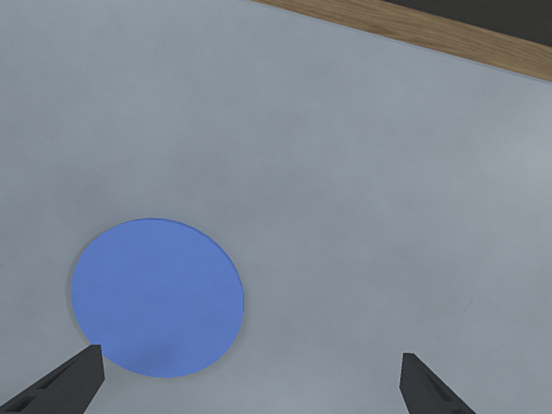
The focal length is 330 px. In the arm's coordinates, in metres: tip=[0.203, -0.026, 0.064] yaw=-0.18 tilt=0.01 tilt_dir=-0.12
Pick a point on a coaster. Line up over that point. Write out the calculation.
Coaster: pixel (158, 297)
Going straight down, the gripper lands at: (263, 272)
Error right in the picture: about -0.058 m
Error up in the picture: about -0.015 m
Picture right, in the arm's axes = (cos(yaw), sin(yaw)) = (cos(-0.18), sin(-0.18)) = (0.984, -0.179)
Picture up, in the arm's axes = (-sin(yaw), cos(yaw)) = (0.179, 0.984)
Move = error right * picture right + error up * picture up = -0.058 * (0.984, -0.179) + (-0.015) * (0.179, 0.984) = (-0.060, -0.004) m
Target = tip + move = (0.203, -0.026) + (-0.060, -0.004) = (0.143, -0.030) m
Distance to move = sqrt((-0.060)^2 + (-0.004)^2) = 0.060 m
Already lined up (within 0.02 m)? 0.060 >= 0.02, so no
